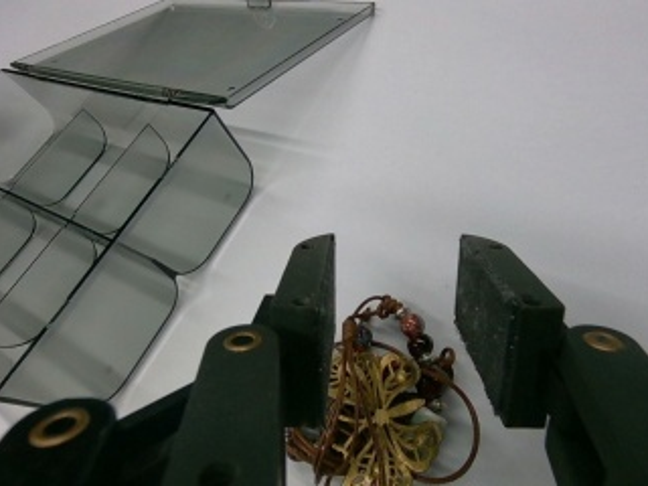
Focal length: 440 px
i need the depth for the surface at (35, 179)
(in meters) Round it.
About 0.28 meters.
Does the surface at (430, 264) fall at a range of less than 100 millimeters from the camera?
No
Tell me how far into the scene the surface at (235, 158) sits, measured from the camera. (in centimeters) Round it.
19 centimeters.
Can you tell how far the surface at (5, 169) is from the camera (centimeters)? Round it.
Looks like 29 centimeters.
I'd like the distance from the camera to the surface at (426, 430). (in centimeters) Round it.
I'd say 12 centimeters.
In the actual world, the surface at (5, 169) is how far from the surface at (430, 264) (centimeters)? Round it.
I get 27 centimeters.
